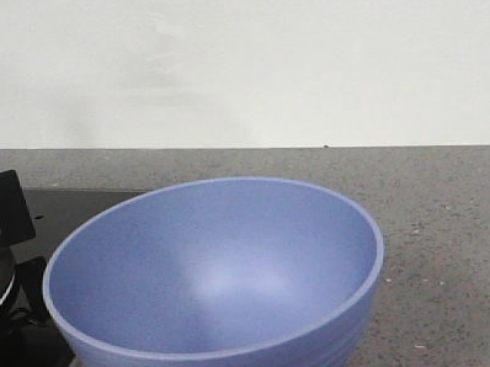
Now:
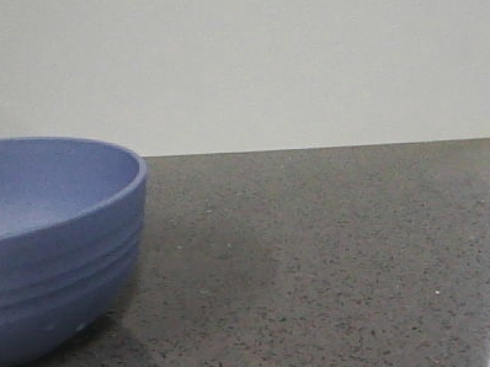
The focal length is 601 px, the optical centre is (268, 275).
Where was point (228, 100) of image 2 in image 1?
[440, 91]
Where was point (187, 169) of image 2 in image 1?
[390, 168]
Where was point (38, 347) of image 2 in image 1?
out of view
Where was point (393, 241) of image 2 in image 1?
out of view
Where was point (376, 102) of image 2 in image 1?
out of view
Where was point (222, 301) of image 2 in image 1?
[439, 362]
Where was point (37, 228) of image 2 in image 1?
[295, 337]
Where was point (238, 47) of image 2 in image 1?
[459, 35]
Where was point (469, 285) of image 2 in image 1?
out of view
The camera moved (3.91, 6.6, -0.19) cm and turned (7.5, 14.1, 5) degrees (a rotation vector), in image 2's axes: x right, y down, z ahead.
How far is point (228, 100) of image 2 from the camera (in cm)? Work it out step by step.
Match in image 1: (440, 91)
Lens distortion: small
Corrected for the turn = (440, 91) rotated by (-7.5, -14.1, -5) degrees = (273, 172)
Parallax in y = 172 - 100 = 72 px
Pixels from centre = 172 - 275 = -103 px
Depth = (focal length · move down - pixels from centre · move ahead) / parallax = (601 · 6.6 - (-103) · (-0.19)) / 72 = (3966.6 - 19.57) / 72 = 3947.03 / 72 = 54.8 cm
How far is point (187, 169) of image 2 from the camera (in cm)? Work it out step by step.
Match in image 1: (390, 168)
Lens distortion: small
Corrected for the turn = (390, 168) rotated by (-7.5, -14.1, -5) degrees = (234, 246)
Parallax in y = 246 - 169 = 77 px
Pixels from centre = 246 - 275 = -29 px
Depth = (focal length · move down - pixels from centre · move ahead) / parallax = (601 · 6.6 - (-29) · (-0.19)) / 77 = (3966.6 - 5.51) / 77 = 3961.09 / 77 = 51.4 cm
